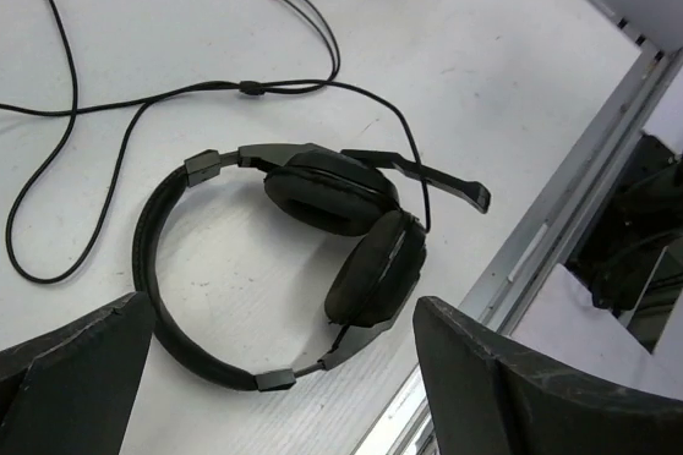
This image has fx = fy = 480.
1. The gripper must shift which way to line up with the black padded over-ear headphones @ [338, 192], left or right? Return JSON.
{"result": "right"}
2. What distance along the pointing axis separates the jaws from the black padded over-ear headphones in cm? Round it. Return JSON.
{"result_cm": 15}
